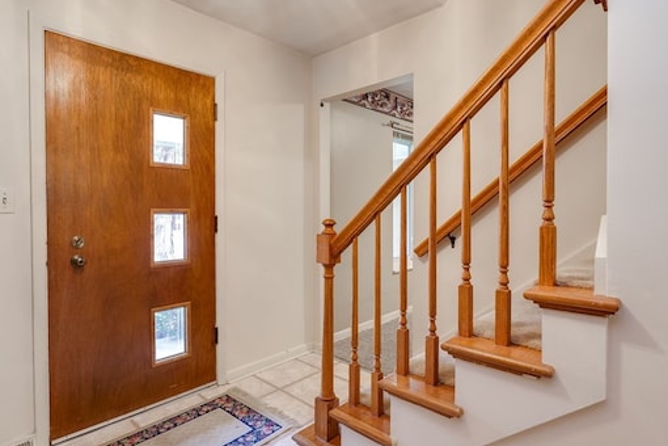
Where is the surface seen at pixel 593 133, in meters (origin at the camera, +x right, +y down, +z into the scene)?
(1.15, -0.40, 1.70)

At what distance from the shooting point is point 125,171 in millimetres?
1971

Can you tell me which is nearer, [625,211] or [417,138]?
[625,211]

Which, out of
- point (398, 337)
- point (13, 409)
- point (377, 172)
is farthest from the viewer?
point (377, 172)

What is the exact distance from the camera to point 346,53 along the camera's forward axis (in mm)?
2767

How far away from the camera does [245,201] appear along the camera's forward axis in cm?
255

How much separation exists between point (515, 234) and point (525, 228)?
58 mm

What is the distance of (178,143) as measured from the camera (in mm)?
2208

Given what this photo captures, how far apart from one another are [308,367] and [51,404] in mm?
1545

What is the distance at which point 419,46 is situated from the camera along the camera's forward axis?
2.38 meters

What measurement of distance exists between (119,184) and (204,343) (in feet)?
3.68

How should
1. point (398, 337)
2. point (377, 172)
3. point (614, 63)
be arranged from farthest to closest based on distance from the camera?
point (377, 172) → point (398, 337) → point (614, 63)

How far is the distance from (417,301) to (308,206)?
1161 millimetres

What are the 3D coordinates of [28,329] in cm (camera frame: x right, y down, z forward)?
(-145, 50, 169)

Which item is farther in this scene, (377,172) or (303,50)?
(377,172)

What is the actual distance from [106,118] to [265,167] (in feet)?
3.49

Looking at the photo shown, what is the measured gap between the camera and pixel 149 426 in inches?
76.6

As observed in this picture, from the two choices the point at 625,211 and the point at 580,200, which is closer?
the point at 625,211

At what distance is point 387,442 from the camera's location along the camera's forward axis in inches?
50.2

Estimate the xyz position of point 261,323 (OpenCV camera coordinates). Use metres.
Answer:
(-0.54, 0.73, 2.70)

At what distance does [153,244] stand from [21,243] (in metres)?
0.61

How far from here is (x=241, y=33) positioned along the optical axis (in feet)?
8.15

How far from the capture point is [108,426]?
193 cm
